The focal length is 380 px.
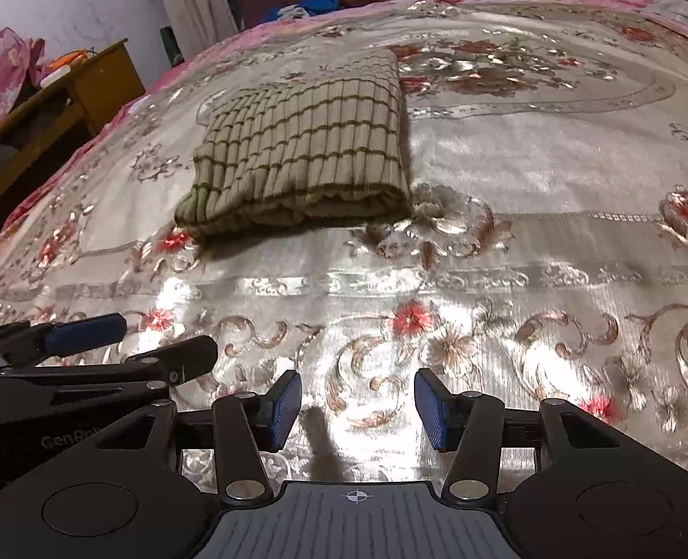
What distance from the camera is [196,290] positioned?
26.5 centimetres

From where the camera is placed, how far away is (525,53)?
1.472 feet

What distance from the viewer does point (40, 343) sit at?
15.1cm

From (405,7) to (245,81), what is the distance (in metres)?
0.531

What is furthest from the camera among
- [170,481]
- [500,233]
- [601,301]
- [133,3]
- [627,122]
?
[133,3]

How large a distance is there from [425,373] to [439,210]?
0.493ft

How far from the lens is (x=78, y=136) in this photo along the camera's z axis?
1.146 m

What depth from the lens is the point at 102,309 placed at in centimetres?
28.2

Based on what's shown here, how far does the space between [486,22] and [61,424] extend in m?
0.806

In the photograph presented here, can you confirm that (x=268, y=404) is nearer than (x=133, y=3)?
Yes

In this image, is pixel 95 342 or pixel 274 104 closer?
pixel 95 342

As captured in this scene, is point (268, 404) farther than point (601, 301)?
No

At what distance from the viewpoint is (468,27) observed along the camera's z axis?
0.565m

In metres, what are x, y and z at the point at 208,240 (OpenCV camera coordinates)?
(-0.111, -0.032, 0.300)

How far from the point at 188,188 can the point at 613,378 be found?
0.383 m

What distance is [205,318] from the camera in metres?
0.243

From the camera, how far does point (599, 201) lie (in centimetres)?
21.8

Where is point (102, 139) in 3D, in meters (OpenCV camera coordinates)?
(-0.588, -0.342, 0.751)

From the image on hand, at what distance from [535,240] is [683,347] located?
111mm

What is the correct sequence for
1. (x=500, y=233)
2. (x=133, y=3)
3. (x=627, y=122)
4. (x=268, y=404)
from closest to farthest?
(x=268, y=404) → (x=500, y=233) → (x=627, y=122) → (x=133, y=3)

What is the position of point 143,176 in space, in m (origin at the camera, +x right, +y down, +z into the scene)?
(-0.247, -0.127, 0.414)

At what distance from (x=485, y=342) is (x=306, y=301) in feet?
0.348

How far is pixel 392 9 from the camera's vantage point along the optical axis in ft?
2.729
